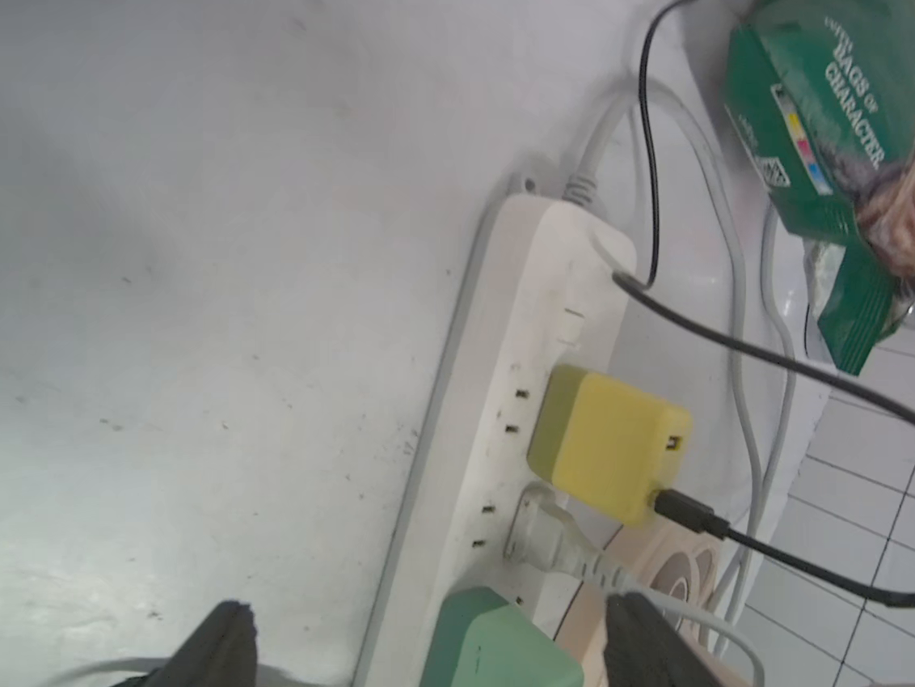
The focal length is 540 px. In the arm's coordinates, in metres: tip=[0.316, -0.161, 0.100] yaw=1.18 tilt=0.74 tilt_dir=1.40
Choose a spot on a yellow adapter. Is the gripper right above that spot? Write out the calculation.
Yellow adapter: pixel (607, 448)
Going straight down, the gripper lands at: (206, 426)
Offset right in the picture ~ 0.120 m
Offset up in the picture ~ -0.028 m
Picture right, in the arm's axes = (cos(yaw), sin(yaw)) = (cos(1.18), sin(1.18)) = (0.381, 0.925)
Picture up, in the arm's axes = (-sin(yaw), cos(yaw)) = (-0.925, 0.381)
Move = offset right * picture right + offset up * picture up = 0.120 * (0.381, 0.925) + (-0.028) * (-0.925, 0.381) = (0.072, 0.100) m
Goal = tip + move = (0.316, -0.161) + (0.072, 0.100) = (0.388, -0.061) m
Length of the move = sqrt(0.072**2 + 0.100**2) = 0.123 m
Lined up (within 0.02 m)? 0.123 >= 0.02, so no
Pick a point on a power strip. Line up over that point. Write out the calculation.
Power strip: pixel (532, 327)
Going straight down, the gripper lands at: (206, 426)
Offset right in the picture ~ 0.115 m
Offset up in the picture ~ 0.007 m
Picture right, in the arm's axes = (cos(yaw), sin(yaw)) = (cos(1.18), sin(1.18)) = (0.381, 0.925)
Picture up, in the arm's axes = (-sin(yaw), cos(yaw)) = (-0.925, 0.381)
Move = offset right * picture right + offset up * picture up = 0.115 * (0.381, 0.925) + 0.007 * (-0.925, 0.381) = (0.037, 0.109) m
Goal = tip + move = (0.316, -0.161) + (0.037, 0.109) = (0.353, -0.052) m
Length of the move = sqrt(0.037**2 + 0.109**2) = 0.115 m
Lined up to begin with (within 0.02 m)? 0.115 >= 0.02, so no
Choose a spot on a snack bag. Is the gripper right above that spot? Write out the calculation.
Snack bag: pixel (851, 100)
Going straight down, the gripper lands at: (206, 426)
Offset right in the picture ~ 0.259 m
Offset up in the picture ~ 0.084 m
Picture right, in the arm's axes = (cos(yaw), sin(yaw)) = (cos(1.18), sin(1.18)) = (0.381, 0.925)
Picture up, in the arm's axes = (-sin(yaw), cos(yaw)) = (-0.925, 0.381)
Move = offset right * picture right + offset up * picture up = 0.259 * (0.381, 0.925) + 0.084 * (-0.925, 0.381) = (0.021, 0.272) m
Goal = tip + move = (0.316, -0.161) + (0.021, 0.272) = (0.337, 0.111) m
Length of the move = sqrt(0.021**2 + 0.272**2) = 0.273 m
Lined up (within 0.02 m)? 0.273 >= 0.02, so no
